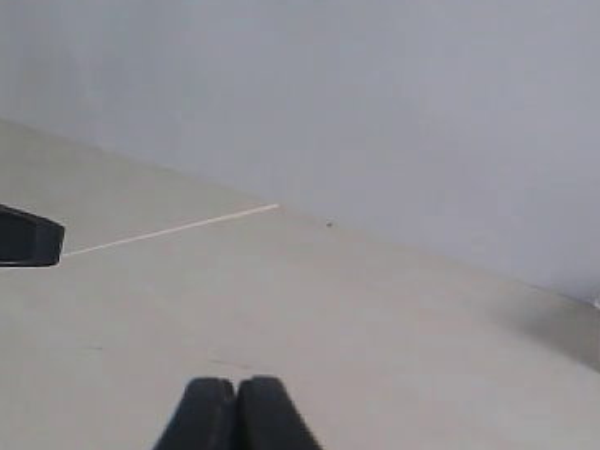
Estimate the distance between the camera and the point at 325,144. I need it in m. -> 1.038
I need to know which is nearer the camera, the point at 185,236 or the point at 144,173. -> point at 185,236
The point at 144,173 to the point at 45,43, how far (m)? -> 0.384
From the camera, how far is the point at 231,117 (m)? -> 1.159
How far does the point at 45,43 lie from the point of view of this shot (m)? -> 1.484
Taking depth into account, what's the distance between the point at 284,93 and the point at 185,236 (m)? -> 0.230
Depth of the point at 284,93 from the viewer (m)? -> 1.066
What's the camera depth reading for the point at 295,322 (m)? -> 0.778
